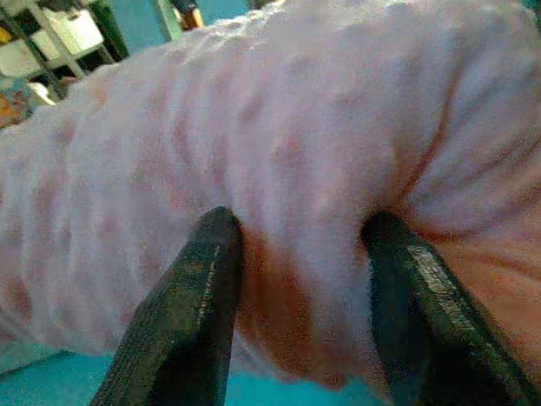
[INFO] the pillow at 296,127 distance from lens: 8.5 cm
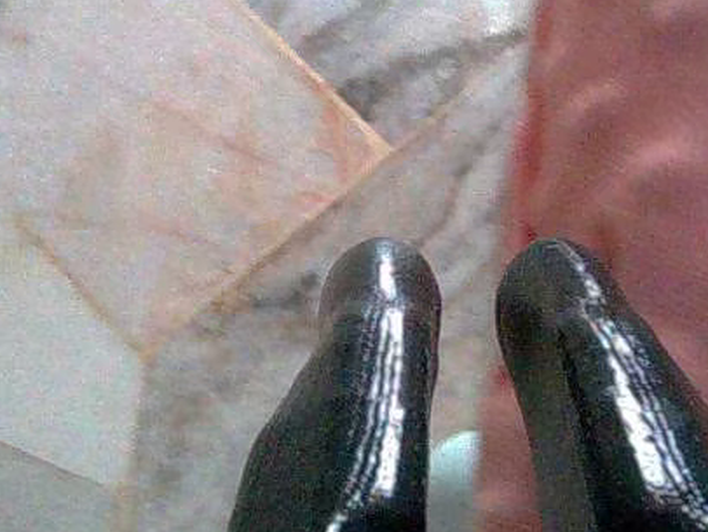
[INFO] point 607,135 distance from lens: 12.1 cm
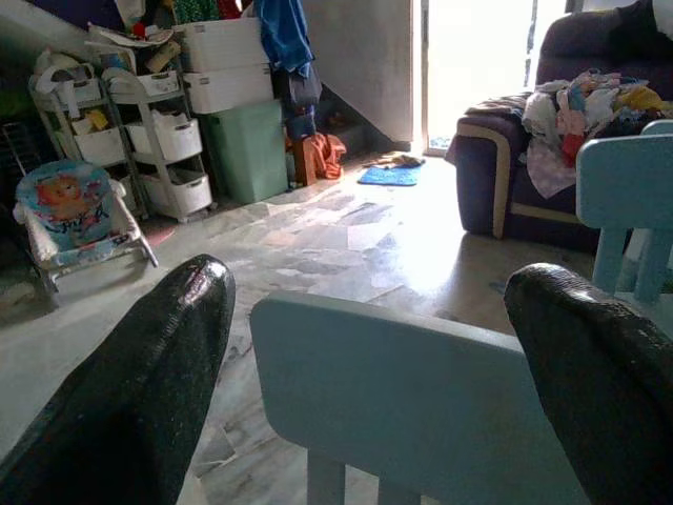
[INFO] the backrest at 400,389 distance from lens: 41.9 cm
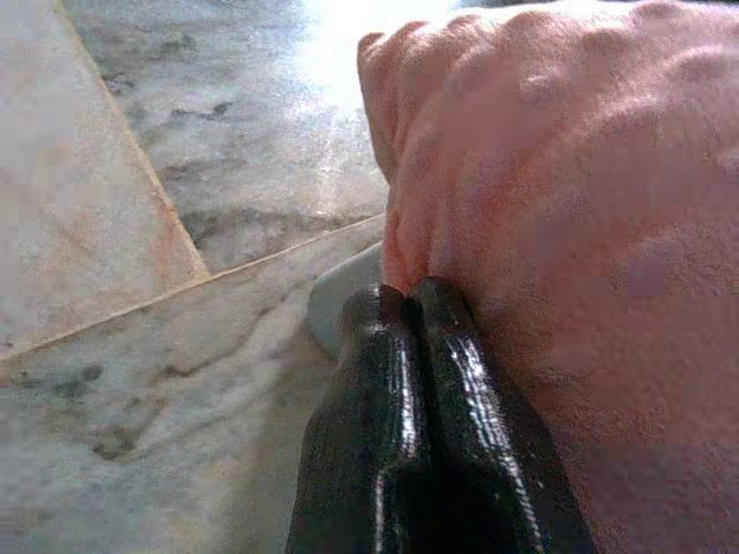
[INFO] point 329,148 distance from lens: 52.3 cm
